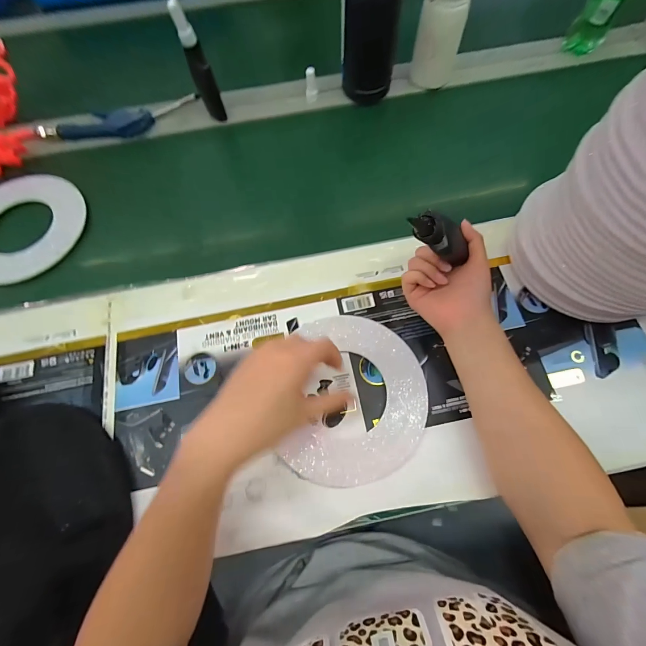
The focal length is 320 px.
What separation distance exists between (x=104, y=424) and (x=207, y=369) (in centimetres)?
13.2

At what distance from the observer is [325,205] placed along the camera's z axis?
772 millimetres

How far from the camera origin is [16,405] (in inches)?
15.66

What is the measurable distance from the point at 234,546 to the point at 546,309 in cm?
46.4

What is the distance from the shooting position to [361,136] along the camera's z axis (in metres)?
0.729

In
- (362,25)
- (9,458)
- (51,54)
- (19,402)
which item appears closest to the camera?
(9,458)

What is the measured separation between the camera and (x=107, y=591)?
0.845ft

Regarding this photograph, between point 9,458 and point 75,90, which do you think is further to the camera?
point 75,90

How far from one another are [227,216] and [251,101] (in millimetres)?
210

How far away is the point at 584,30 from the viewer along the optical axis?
0.572 m

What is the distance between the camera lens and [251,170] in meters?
0.650

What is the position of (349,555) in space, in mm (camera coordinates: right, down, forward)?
(35, 297, 411)

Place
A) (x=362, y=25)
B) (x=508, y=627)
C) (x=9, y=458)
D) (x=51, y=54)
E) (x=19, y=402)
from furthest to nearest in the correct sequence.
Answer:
1. (x=51, y=54)
2. (x=362, y=25)
3. (x=19, y=402)
4. (x=9, y=458)
5. (x=508, y=627)

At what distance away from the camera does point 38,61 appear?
66.8cm

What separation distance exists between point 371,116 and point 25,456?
818 mm

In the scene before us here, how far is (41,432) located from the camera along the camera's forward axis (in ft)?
1.193

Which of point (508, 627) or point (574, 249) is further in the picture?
point (574, 249)

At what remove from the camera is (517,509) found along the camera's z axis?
0.313m

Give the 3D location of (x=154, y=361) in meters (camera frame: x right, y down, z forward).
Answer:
(-0.217, 0.049, 0.420)

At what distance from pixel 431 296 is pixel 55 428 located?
0.456 m

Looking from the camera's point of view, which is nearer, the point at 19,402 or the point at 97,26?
the point at 19,402

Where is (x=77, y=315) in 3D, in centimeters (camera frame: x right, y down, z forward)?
(-32.9, -1.1, 44.0)

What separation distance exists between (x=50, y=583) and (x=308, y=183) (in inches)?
28.65
